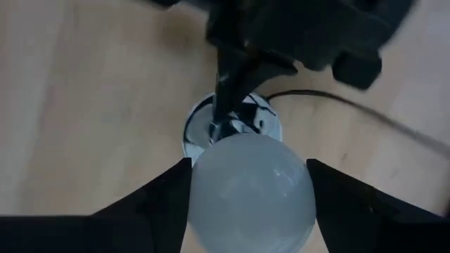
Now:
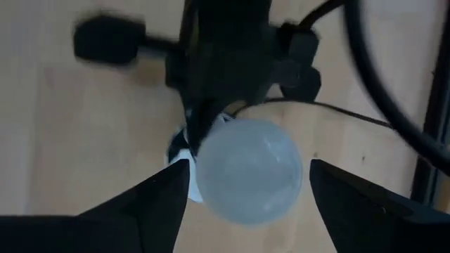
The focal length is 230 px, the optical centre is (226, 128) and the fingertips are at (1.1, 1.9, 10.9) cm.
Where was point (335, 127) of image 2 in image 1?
[370, 134]
